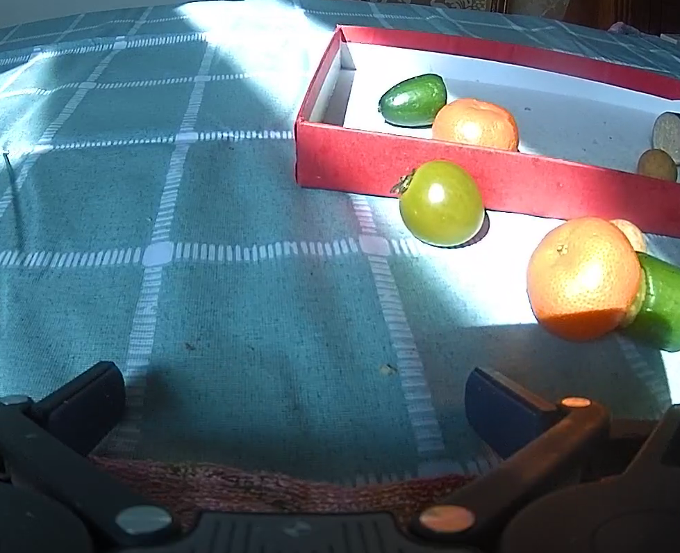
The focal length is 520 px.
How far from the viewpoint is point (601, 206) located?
226 mm

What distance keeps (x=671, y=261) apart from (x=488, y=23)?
450mm

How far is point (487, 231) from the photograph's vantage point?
0.747 ft

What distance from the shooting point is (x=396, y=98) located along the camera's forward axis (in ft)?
0.922

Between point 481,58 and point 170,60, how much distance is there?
0.251m

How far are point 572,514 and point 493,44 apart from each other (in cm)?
37.0

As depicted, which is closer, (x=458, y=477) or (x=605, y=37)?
(x=458, y=477)

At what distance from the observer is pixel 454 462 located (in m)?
0.140

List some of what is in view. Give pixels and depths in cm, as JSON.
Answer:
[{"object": "desk", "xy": [102, 222], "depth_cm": 21.5}]

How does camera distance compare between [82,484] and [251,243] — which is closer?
[82,484]

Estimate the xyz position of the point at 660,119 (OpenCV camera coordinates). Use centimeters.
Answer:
(22.3, -10.2, 29.4)

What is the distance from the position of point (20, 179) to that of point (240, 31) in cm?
29.3

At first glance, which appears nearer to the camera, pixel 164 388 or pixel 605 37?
pixel 164 388

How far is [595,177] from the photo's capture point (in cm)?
21.4

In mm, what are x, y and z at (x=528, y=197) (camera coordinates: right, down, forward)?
(88, -36, 229)

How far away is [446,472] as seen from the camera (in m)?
0.138

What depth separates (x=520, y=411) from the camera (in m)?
0.111

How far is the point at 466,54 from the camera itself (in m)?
0.360
